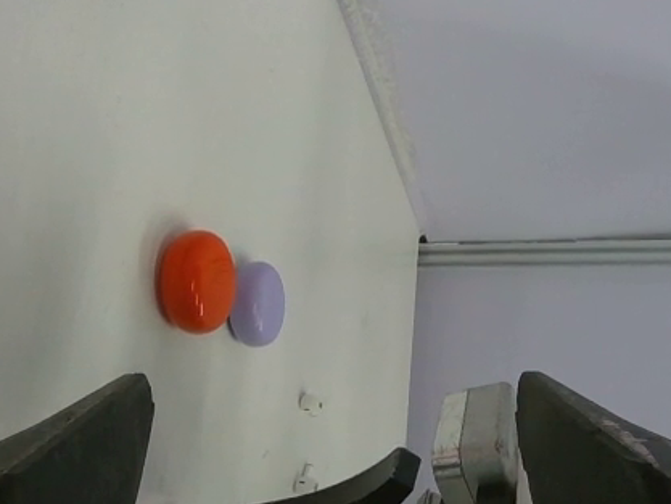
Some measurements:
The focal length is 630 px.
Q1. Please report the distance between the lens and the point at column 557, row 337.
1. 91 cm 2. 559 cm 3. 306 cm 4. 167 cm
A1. 1. 91 cm

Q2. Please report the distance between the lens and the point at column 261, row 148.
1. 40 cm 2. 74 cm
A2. 1. 40 cm

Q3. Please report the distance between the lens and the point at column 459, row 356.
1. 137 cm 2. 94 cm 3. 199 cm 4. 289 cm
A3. 2. 94 cm

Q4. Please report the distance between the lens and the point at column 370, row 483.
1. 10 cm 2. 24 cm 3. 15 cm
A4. 2. 24 cm

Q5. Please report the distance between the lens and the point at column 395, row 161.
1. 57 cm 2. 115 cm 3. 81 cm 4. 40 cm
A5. 3. 81 cm

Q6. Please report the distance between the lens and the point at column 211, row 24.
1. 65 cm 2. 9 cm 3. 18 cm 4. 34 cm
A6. 4. 34 cm

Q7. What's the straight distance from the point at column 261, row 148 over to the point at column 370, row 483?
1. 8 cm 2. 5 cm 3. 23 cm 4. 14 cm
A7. 3. 23 cm

